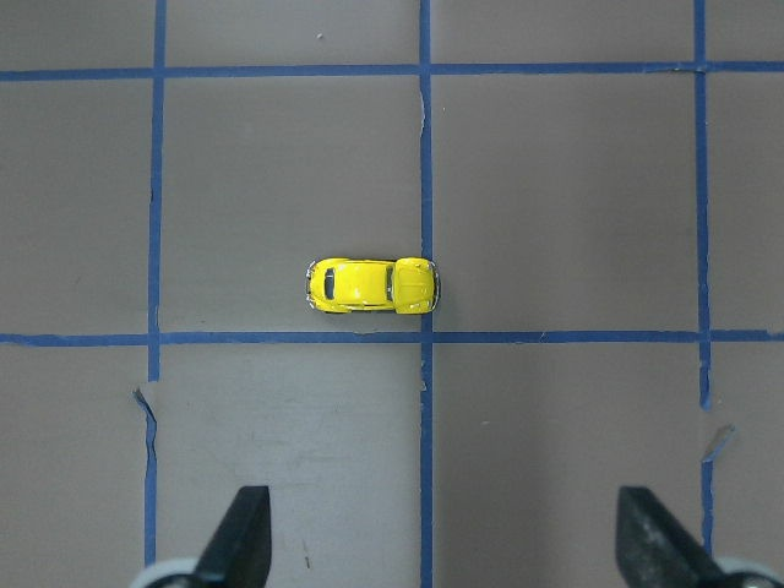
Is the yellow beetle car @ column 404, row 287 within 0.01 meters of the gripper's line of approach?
No
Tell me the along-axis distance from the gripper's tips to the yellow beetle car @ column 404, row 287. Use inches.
12.1 inches
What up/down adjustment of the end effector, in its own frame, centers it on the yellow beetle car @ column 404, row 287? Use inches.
Up 1.3 inches
